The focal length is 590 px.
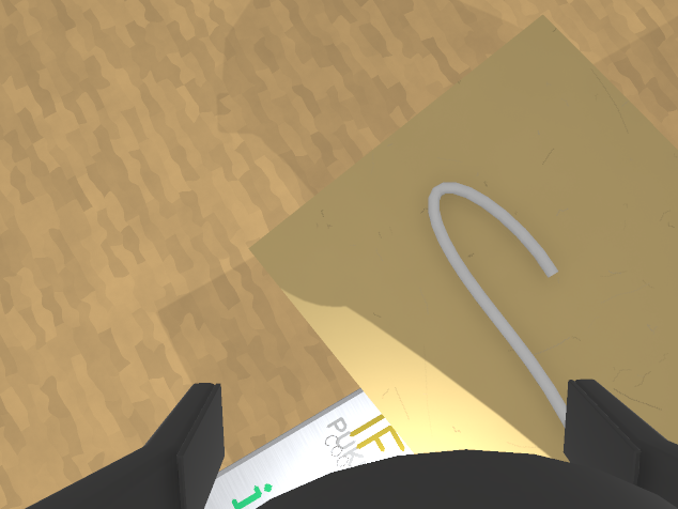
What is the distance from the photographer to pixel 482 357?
0.292 meters

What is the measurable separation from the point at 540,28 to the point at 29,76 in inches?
40.95

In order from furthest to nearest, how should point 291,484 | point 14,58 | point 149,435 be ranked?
point 14,58 → point 149,435 → point 291,484

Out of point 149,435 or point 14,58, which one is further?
point 14,58

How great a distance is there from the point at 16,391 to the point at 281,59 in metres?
0.723

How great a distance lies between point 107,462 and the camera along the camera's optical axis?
3.122 feet

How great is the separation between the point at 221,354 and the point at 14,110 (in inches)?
23.03

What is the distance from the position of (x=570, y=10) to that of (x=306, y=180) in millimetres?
567

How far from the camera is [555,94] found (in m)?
0.317

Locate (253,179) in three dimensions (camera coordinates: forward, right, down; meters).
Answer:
(1.032, -0.147, -0.131)

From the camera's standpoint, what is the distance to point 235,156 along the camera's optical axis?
1041 millimetres

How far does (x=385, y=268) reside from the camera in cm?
30.3

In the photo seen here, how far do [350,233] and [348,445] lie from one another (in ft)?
0.347

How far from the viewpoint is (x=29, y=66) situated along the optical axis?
1097 mm

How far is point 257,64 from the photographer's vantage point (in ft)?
3.522

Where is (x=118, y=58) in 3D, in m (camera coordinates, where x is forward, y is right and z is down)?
(1.091, -0.401, -0.357)

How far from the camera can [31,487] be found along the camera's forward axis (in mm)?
951

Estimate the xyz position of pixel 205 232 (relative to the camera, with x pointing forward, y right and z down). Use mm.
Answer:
(1017, -227, -37)

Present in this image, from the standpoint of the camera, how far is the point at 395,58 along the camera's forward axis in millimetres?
1062

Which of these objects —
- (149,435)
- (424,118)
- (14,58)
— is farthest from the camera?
(14,58)

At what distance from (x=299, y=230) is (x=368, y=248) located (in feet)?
0.121

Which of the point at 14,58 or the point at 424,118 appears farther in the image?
the point at 14,58

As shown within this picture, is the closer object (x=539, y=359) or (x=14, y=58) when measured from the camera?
(x=539, y=359)
